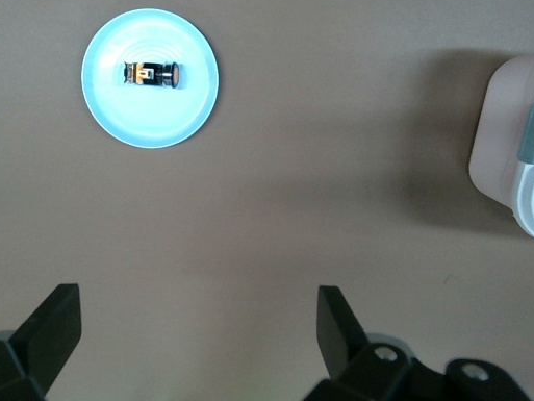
<question>What forward advance puts the fingertips level with the round pale blue plate at 143,115? (Unit: millimeters)</question>
<answer>411mm</answer>
<question>Which way should the end effector shift to line up with the round pale blue plate at 143,115, left or right?</question>
<answer>Left</answer>
